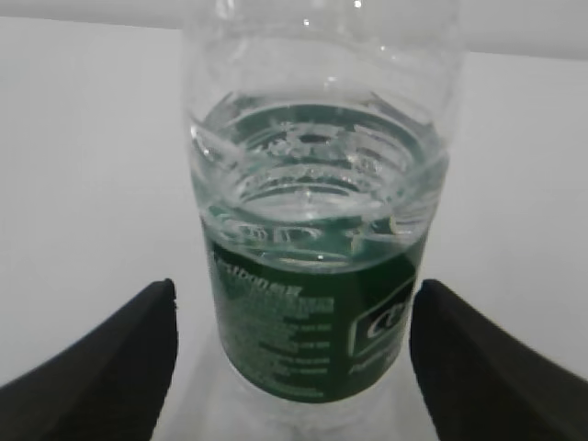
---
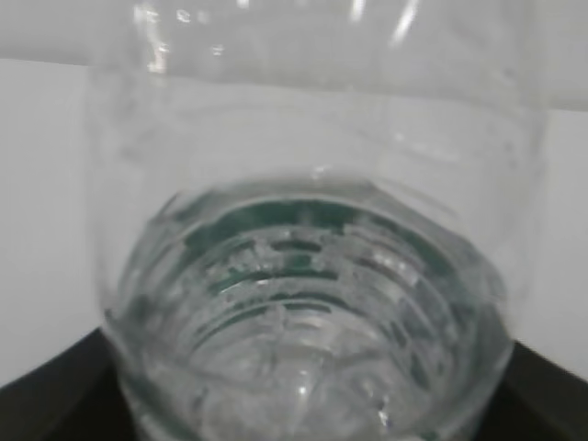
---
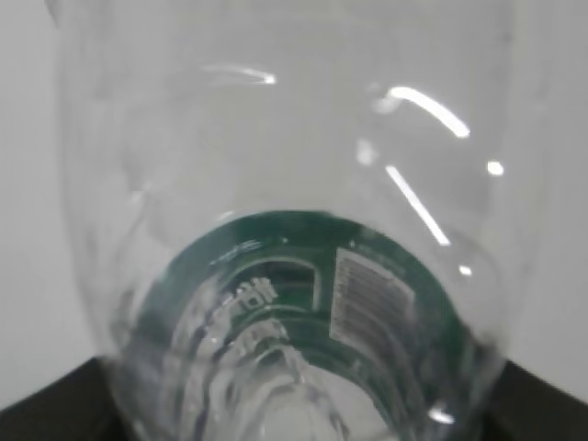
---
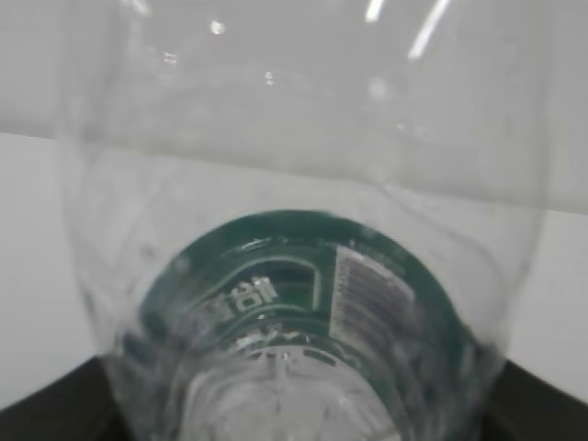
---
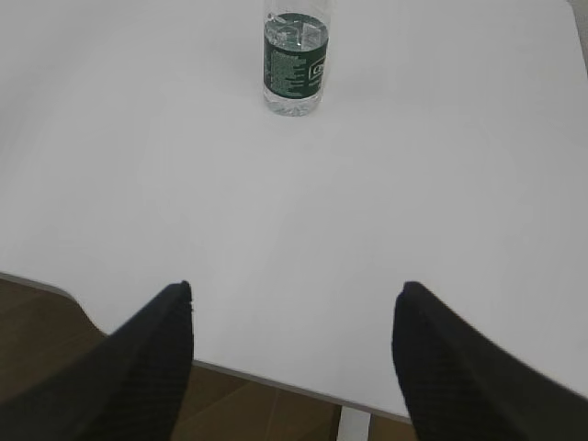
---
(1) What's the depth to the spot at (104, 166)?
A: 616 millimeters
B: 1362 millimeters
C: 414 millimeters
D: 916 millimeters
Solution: C
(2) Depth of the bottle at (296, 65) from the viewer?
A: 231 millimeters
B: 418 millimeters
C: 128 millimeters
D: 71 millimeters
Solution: B
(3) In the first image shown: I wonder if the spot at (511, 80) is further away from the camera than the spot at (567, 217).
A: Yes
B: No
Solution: A
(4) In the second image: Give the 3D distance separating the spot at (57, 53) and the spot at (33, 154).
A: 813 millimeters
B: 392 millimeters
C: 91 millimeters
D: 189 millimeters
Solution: D
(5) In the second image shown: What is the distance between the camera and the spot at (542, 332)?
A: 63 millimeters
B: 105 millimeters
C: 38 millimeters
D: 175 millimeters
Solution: D
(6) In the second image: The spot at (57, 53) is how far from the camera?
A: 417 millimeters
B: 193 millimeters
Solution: A
